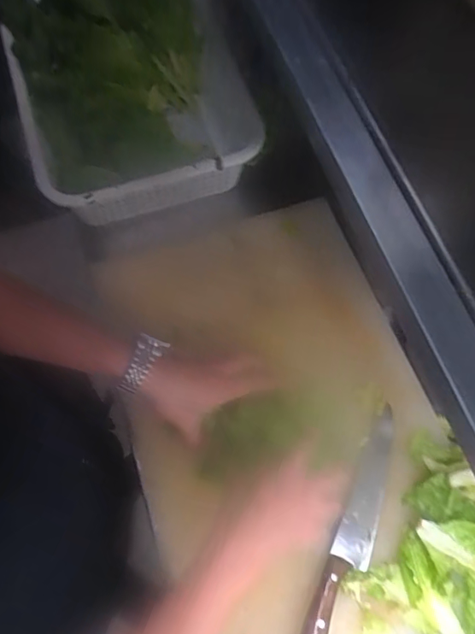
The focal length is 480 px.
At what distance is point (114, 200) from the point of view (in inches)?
24.79

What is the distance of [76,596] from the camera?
19.70 inches

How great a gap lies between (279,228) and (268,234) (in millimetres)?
17

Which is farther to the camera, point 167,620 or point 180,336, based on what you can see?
point 180,336

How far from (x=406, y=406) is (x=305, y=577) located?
0.23 metres

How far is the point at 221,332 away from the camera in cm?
64.3

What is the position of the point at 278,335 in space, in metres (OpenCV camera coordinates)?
(0.053, 0.026, 0.642)

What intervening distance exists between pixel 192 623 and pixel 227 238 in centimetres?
51.0

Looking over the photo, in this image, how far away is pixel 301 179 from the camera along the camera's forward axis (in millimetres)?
738

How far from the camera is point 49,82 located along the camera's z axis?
681 mm

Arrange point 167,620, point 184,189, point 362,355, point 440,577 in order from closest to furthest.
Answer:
point 167,620 → point 440,577 → point 362,355 → point 184,189

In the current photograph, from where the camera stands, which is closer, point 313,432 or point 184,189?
point 313,432

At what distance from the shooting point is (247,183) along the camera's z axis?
0.82 m

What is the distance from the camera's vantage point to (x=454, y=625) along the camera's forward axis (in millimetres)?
472

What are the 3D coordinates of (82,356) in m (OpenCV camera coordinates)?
(-0.156, 0.041, 0.472)

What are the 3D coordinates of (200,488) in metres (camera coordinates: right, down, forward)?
(-0.043, 0.199, 0.537)

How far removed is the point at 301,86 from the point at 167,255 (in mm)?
446

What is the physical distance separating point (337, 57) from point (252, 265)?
16.50 inches

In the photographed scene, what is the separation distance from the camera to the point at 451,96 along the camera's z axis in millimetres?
346

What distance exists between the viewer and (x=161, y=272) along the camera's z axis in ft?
2.24

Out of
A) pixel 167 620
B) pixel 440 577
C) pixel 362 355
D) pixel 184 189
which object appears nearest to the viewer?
pixel 167 620

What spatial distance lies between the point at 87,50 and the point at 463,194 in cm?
54.4

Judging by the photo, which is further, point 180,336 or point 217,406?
point 180,336
